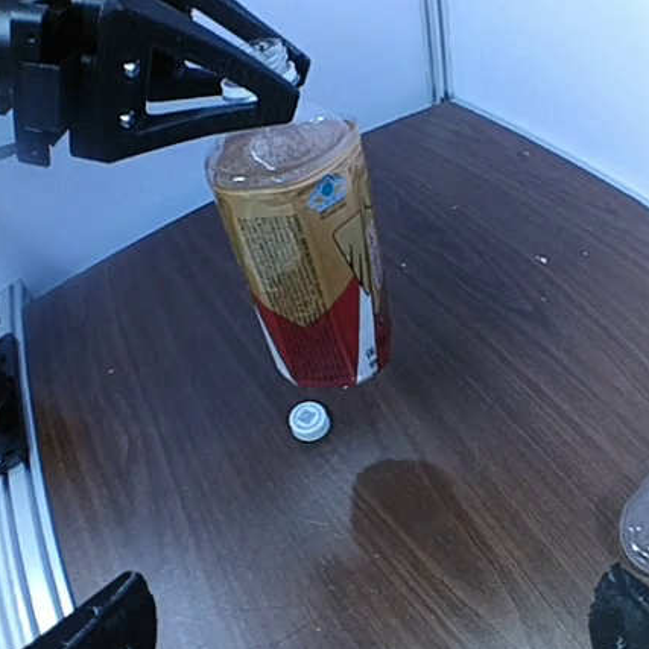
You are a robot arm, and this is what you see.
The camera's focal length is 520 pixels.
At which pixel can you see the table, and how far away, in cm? (178, 478), 39 centimeters
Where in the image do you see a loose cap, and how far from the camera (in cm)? (310, 418), 40 centimeters
